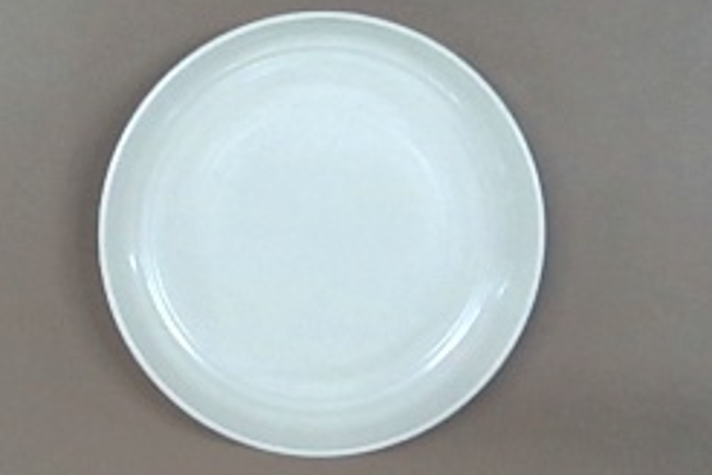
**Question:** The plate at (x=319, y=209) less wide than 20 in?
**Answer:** yes

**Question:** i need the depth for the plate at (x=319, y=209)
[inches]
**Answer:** 20.3 in

